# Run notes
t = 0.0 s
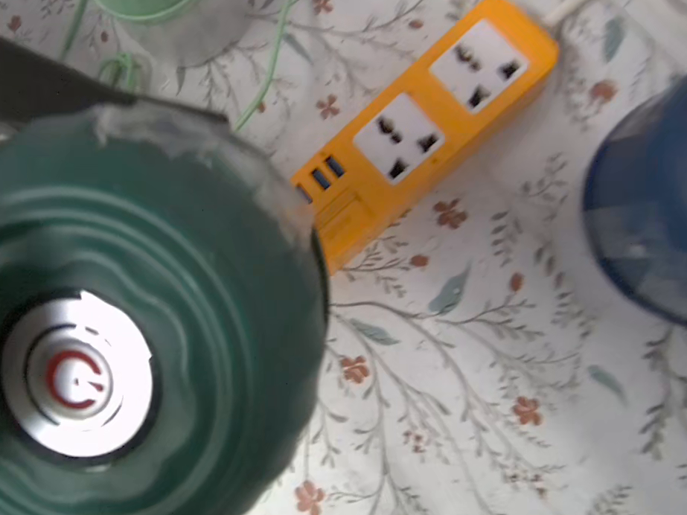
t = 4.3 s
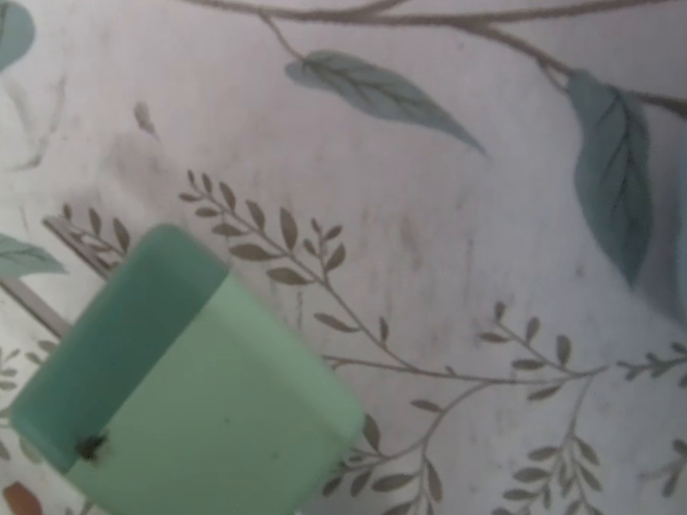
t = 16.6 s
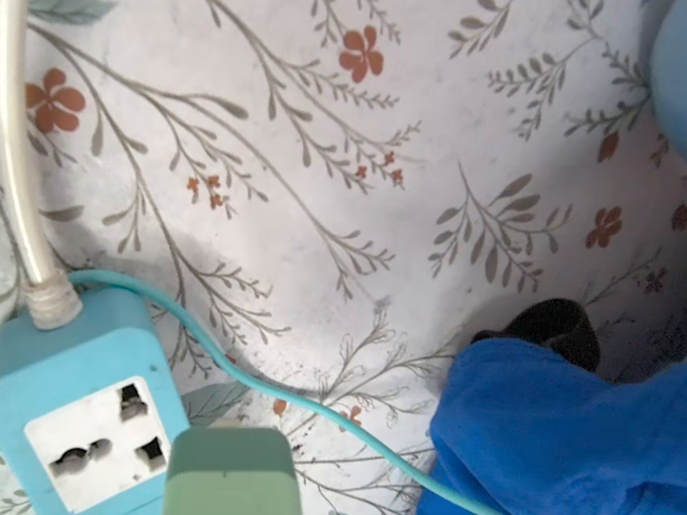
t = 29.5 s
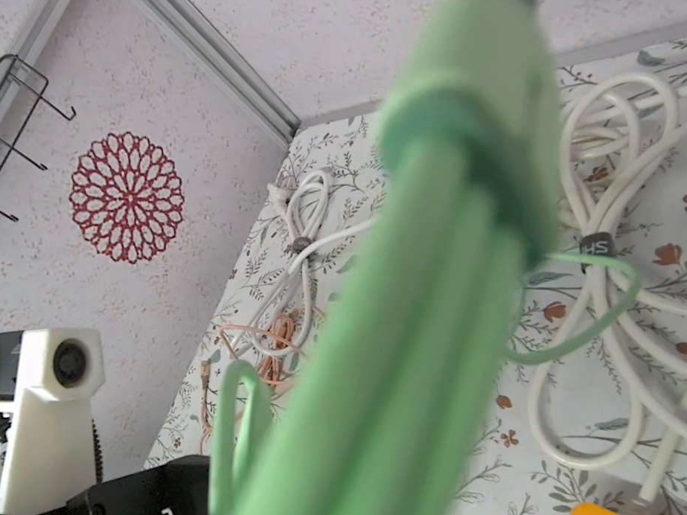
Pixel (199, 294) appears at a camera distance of 30.0 inches.
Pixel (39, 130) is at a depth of 22.9 inches.
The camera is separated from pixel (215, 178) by 30.4 inches.
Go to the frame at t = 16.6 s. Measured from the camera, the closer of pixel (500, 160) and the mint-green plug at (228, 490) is the mint-green plug at (228, 490).
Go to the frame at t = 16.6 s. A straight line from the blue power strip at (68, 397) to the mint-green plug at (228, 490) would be 2.4 inches long.
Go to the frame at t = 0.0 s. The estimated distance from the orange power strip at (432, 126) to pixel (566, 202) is 3.2 inches.
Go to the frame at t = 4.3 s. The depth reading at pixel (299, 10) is 4.1 inches.
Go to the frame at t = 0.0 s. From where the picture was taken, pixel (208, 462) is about 3.1 inches away.
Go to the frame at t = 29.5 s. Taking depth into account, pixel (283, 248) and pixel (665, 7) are 16.5 inches apart.
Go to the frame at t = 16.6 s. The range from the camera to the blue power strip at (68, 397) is 4.6 inches.
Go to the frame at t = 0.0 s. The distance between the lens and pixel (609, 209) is 8.5 inches.
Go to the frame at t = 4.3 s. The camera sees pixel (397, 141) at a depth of 4.2 inches.
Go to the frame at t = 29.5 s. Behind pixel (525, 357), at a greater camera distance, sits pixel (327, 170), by 13.0 inches.
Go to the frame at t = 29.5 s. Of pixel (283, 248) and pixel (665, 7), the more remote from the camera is pixel (283, 248).
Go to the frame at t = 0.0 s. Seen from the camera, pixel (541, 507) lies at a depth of 10.7 inches.
